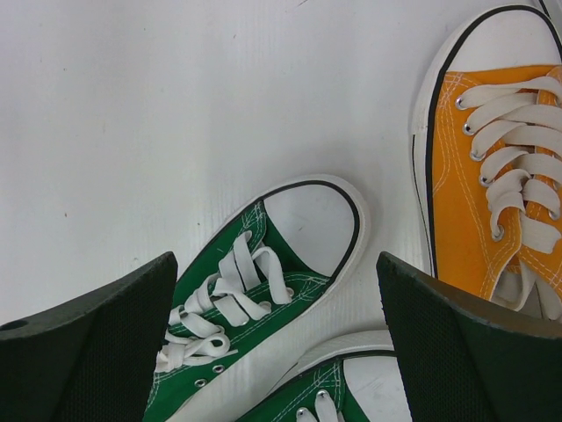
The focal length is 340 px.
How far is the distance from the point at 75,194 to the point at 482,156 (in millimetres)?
331

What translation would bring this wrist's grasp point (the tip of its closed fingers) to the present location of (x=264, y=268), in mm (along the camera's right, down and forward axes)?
(-8, 16, 77)

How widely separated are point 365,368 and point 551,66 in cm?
21.5

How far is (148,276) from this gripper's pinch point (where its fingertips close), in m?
0.054

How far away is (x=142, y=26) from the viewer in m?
0.307

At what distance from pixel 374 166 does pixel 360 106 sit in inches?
1.88

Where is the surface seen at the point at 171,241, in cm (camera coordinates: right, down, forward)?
(-9.3, 2.5, 29.5)

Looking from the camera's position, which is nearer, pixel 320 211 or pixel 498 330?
pixel 498 330

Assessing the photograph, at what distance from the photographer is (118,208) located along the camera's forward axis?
0.307 m

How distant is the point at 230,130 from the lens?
0.940 ft

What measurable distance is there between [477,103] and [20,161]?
0.393m

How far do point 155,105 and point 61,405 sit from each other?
274 mm

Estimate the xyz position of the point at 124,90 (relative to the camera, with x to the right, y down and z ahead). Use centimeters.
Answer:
(-14.1, -11.0, 30.9)

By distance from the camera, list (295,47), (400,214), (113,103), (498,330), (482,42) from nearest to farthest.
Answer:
(498,330) → (482,42) → (400,214) → (295,47) → (113,103)

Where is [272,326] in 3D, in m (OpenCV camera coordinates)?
(-0.005, 0.079, 0.238)

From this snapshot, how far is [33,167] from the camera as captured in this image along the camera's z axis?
1.075 feet

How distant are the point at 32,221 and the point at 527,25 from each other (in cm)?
42.2

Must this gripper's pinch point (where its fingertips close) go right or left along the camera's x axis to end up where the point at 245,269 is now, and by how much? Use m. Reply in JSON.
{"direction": "left", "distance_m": 0.020}

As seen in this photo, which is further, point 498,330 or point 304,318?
point 304,318

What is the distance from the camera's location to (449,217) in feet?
0.706

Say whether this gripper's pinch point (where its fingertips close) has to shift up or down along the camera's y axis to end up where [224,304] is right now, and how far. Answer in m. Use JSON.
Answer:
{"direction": "down", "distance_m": 0.038}

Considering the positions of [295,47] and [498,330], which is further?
[295,47]

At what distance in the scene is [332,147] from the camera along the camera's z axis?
26.8cm

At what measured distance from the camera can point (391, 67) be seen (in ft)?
0.854

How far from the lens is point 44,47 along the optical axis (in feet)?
1.079

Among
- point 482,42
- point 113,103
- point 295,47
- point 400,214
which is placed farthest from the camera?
point 113,103

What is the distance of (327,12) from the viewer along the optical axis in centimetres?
27.2
